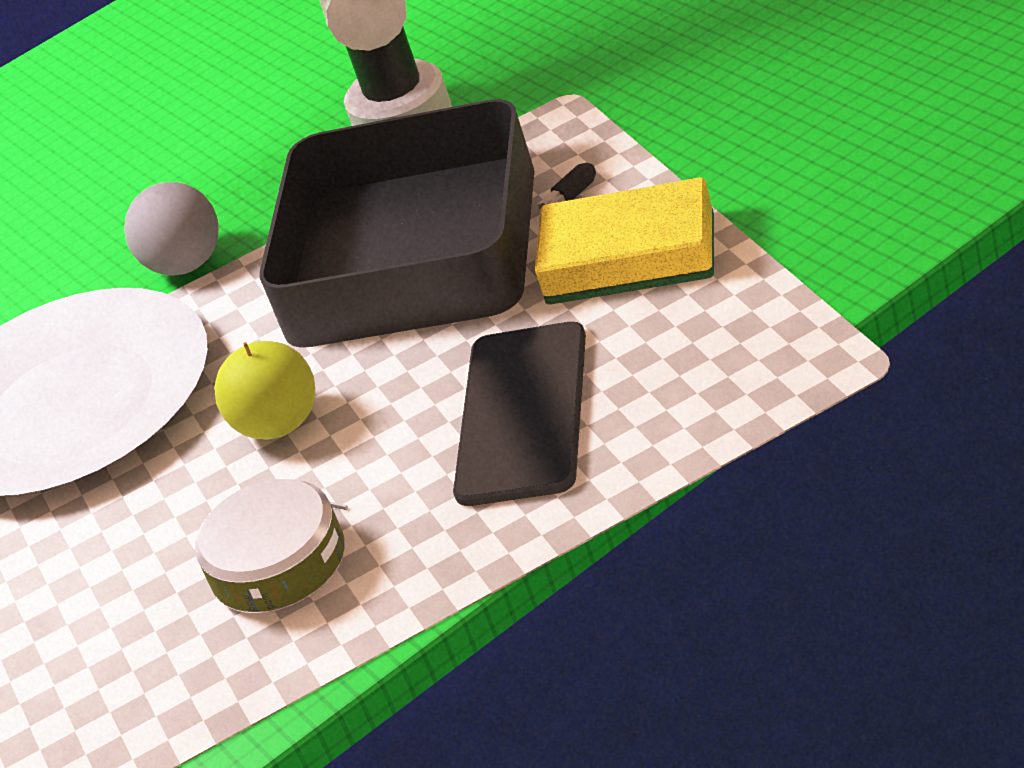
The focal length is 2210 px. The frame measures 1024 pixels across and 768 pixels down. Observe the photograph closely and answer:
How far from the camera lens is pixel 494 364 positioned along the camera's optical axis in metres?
1.408

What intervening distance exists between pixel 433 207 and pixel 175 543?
0.338m

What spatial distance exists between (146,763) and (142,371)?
35.8 cm

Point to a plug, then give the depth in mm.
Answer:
(570, 184), 1530 mm

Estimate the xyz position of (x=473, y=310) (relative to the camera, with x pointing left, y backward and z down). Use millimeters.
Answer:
(25, -1459, -48)

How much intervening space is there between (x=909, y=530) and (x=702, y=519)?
0.821 feet

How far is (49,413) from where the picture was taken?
1501mm

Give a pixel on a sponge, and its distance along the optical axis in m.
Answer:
[625,241], 1.434 m

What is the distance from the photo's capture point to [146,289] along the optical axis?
1557mm

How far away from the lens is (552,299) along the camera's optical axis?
1.450m

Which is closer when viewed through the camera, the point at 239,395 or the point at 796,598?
the point at 239,395

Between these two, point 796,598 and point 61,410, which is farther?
point 796,598

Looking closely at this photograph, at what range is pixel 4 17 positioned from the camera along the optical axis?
4150 millimetres

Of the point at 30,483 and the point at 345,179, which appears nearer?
the point at 30,483

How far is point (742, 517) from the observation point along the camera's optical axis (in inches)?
103.38

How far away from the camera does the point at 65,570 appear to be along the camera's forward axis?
1.377 meters

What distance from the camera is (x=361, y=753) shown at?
8.195 ft

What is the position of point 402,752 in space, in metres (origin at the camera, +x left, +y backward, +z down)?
(0.123, -2.483, 0.413)

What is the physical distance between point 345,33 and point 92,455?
0.364m
